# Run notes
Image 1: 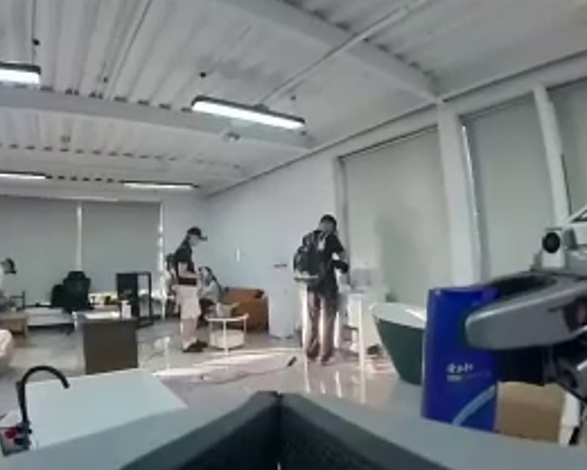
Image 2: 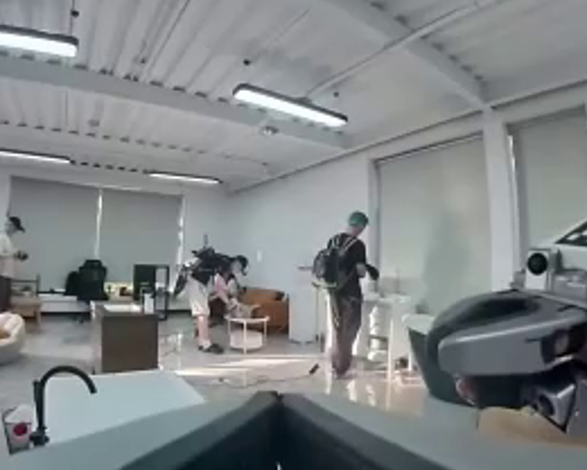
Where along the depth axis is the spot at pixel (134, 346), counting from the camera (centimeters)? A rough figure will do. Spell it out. Two hundred fifty-seven centimetres
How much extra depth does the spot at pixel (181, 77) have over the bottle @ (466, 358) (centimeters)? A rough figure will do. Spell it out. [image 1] Two hundred sixty-eight centimetres
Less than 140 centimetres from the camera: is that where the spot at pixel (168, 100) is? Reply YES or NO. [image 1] NO
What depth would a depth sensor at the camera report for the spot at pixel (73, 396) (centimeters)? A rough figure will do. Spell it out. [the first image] One hundred fifty-two centimetres
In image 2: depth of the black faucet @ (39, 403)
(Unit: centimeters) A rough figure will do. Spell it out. Ninety-two centimetres
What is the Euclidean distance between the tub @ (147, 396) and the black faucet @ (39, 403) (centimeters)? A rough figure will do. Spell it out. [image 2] Sixty-five centimetres
